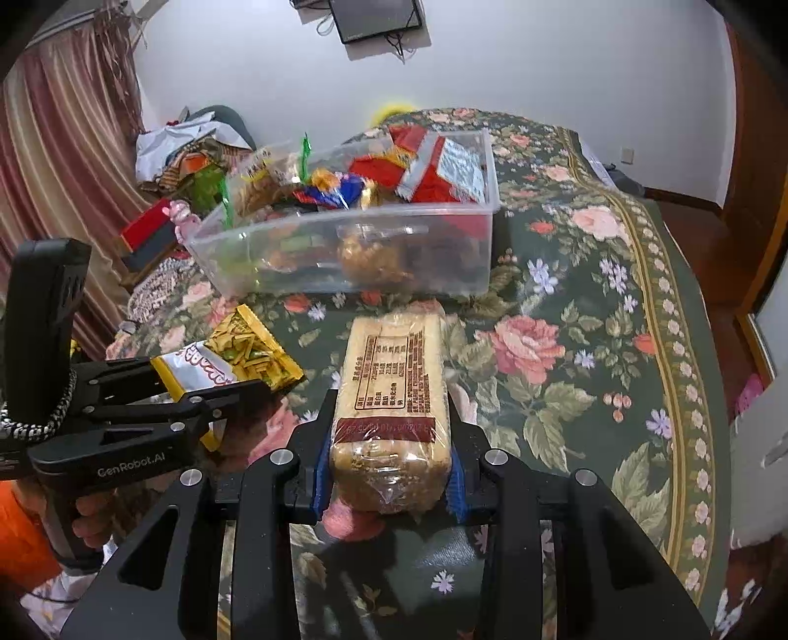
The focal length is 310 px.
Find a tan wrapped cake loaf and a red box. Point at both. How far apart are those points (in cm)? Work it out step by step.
Tan wrapped cake loaf: pixel (394, 389), depth ≈ 10.3 cm
Red box: pixel (148, 232), depth ≈ 89.5 cm
Offset across the image ≈ 102.2 cm
Depth offset = 89.5 - 10.3 = 79.2 cm
Total distance = √(offset across the image² + depth offset²) = √(102.2² + 79.2²) = 129.3 cm
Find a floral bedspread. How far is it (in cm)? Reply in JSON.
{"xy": [591, 345], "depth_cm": 15.5}
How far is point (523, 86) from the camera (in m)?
1.001
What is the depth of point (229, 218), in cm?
24.5
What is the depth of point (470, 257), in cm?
17.8
